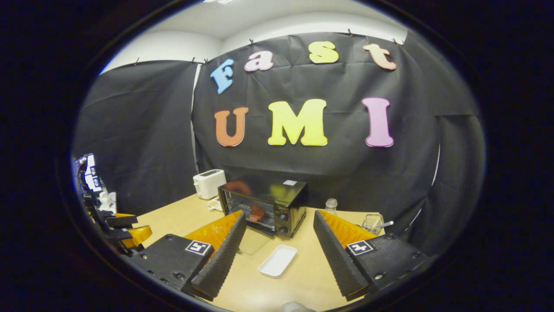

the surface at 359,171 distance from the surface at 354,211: 11.3 in
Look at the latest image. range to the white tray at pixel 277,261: 13.3 in
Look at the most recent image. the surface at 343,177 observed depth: 28.0 in
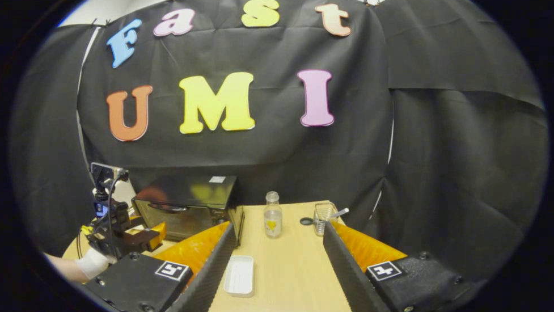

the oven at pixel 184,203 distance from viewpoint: 18.0 in
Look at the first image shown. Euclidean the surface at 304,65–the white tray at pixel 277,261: 44.2 in
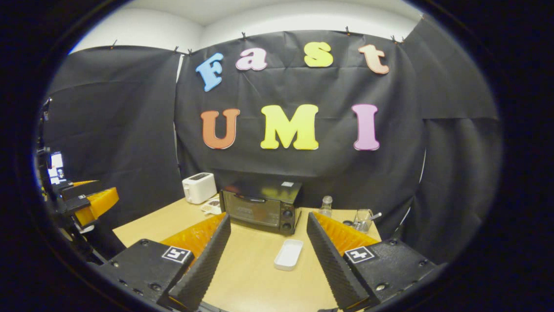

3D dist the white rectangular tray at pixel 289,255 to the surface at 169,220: 24.5 in
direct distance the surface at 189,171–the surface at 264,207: 34.0 in
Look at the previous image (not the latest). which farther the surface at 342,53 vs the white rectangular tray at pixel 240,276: the surface at 342,53
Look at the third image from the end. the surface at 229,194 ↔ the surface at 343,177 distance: 23.5 in
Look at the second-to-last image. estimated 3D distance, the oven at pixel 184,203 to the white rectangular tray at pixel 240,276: 11.0 in
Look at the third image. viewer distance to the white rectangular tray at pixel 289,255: 18.1 in
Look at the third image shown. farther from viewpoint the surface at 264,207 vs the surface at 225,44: the surface at 225,44
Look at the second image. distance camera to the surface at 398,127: 32.3 in
